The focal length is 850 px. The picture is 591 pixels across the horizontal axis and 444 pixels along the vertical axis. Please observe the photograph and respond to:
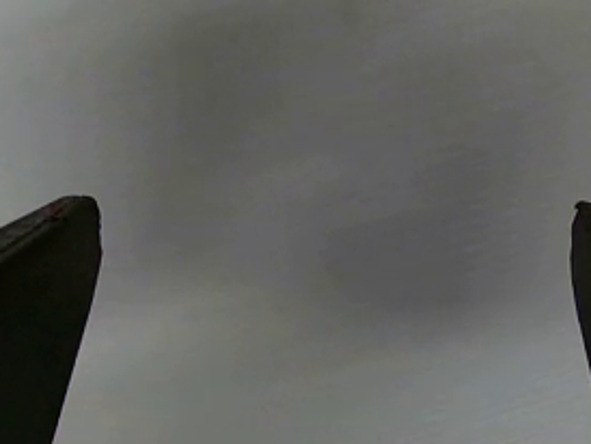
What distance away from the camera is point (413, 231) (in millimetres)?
228

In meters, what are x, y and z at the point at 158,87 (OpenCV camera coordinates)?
(-0.033, -0.033, 0.206)

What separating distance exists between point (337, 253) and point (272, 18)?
6.9 centimetres

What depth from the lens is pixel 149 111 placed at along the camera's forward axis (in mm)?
209

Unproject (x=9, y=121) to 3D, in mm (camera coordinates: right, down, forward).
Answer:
(-70, -25, 212)

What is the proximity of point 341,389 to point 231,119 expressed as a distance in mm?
95

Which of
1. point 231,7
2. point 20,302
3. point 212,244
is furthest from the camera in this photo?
point 212,244

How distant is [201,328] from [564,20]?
0.131 metres

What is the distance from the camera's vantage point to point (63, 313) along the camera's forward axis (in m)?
0.140

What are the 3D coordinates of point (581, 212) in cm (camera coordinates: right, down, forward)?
(4.9, -0.2, 14.2)

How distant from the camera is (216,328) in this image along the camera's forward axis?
0.815 feet

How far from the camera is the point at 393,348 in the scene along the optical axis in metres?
0.252

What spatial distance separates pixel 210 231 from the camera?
0.229 m

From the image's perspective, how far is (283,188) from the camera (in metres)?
0.221

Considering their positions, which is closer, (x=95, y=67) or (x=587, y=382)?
(x=95, y=67)

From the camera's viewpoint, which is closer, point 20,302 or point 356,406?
point 20,302

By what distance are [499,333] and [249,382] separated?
0.075 meters

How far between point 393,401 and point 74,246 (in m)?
0.145

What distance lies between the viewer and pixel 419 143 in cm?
21.3

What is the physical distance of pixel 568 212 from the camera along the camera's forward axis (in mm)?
224

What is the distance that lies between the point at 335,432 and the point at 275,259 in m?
0.068

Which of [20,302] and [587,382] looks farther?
[587,382]

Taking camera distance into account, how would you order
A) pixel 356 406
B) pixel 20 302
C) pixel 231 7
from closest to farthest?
pixel 20 302 → pixel 231 7 → pixel 356 406
